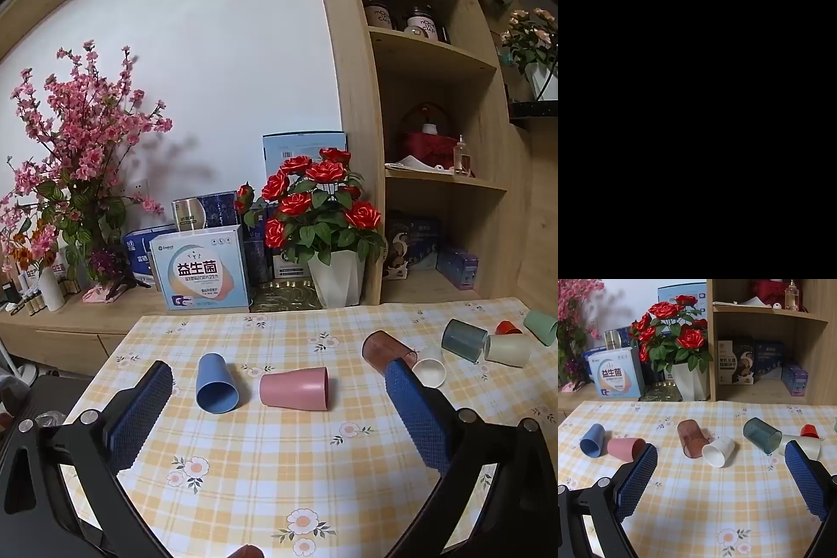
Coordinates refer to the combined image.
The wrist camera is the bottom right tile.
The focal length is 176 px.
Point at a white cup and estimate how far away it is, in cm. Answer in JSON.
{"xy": [719, 451], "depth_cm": 41.5}
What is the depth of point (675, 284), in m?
0.697
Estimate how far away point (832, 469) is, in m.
0.378
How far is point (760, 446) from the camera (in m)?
0.447
